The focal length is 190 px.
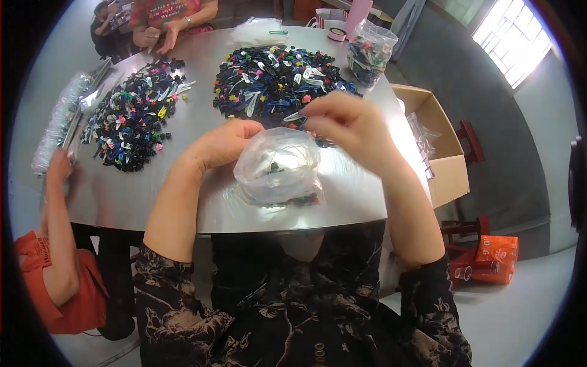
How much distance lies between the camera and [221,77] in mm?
368

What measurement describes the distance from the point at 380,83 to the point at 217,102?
43.0 cm

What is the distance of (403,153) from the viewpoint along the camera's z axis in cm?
37.8

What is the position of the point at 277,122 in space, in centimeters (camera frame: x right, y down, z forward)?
(-3.9, -11.8, 33.8)

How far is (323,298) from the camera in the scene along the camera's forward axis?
321mm

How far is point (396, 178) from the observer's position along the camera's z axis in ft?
0.684

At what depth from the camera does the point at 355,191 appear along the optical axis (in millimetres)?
387

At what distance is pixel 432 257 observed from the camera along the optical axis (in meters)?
0.231

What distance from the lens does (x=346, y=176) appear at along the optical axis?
389 mm

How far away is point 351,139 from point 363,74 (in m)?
0.356

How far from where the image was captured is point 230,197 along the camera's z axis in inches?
12.02

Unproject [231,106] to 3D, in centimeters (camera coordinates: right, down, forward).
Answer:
(-13.7, -16.4, 34.8)

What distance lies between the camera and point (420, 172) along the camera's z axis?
0.373m

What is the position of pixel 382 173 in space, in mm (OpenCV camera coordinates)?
(101, -15, 209)
